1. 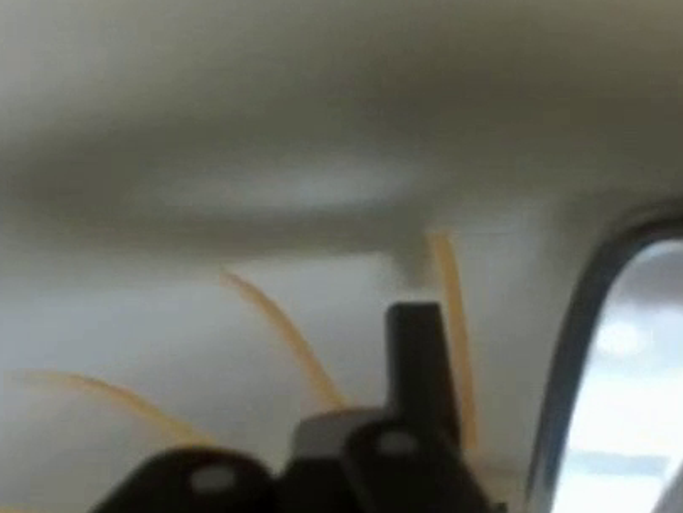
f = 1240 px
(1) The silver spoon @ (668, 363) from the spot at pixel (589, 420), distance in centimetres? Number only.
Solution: 1.3
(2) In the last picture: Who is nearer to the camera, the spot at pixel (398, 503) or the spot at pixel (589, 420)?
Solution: spot at pixel (398, 503)
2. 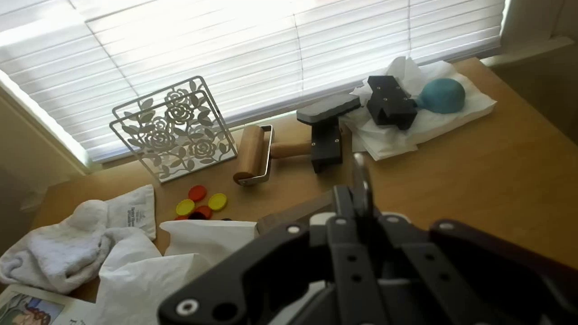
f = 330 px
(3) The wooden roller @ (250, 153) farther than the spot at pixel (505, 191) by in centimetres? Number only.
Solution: 11.8
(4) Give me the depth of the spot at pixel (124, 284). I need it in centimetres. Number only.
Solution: 43.8
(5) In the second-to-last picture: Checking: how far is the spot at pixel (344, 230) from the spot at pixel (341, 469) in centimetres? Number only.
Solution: 4.5
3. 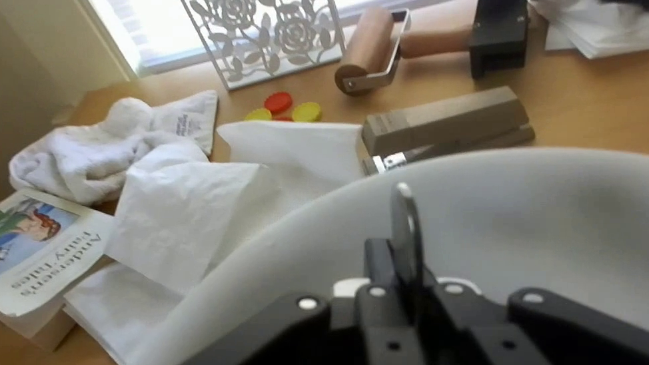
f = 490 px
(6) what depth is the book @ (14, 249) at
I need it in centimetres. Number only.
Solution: 45.5
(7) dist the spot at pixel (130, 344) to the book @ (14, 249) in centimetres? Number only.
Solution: 17.9
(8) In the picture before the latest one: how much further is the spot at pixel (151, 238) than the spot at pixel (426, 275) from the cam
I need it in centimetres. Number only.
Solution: 44.8
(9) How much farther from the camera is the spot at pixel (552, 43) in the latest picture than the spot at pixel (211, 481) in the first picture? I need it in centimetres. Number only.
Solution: 37.3
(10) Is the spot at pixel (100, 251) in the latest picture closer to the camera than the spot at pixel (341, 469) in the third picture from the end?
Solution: no
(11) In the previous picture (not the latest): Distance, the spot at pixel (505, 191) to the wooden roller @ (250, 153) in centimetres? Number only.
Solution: 38.6
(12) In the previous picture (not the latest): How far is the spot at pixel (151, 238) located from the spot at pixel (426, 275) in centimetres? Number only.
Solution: 52.8
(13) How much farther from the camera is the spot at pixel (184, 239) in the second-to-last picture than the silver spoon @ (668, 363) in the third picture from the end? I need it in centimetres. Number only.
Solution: 36.3
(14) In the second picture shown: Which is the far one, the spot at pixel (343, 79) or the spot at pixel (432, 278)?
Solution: spot at pixel (343, 79)
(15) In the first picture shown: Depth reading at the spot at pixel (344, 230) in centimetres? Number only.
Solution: 16.1
